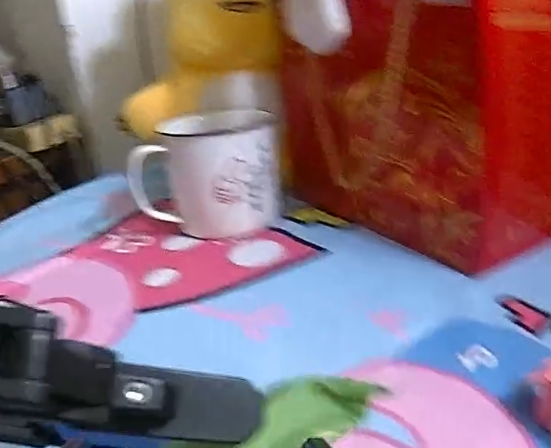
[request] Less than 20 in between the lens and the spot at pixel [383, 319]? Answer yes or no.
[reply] Yes
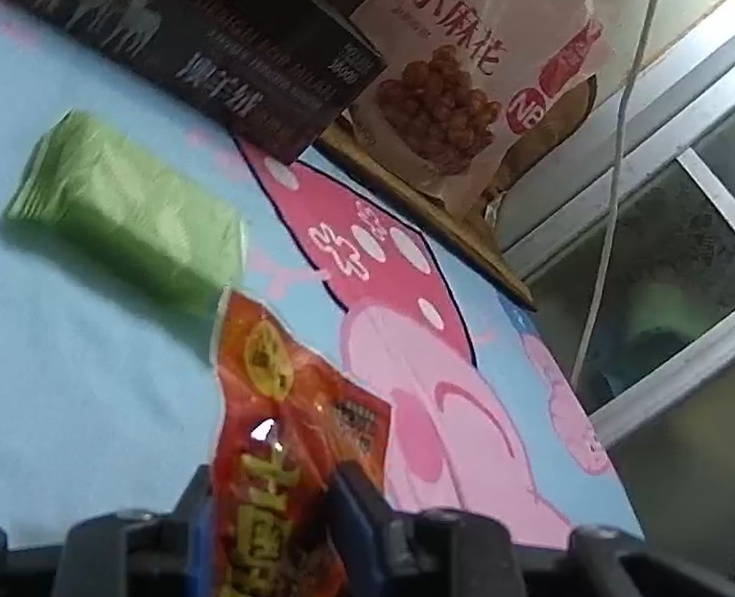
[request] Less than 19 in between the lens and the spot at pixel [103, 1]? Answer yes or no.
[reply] Yes
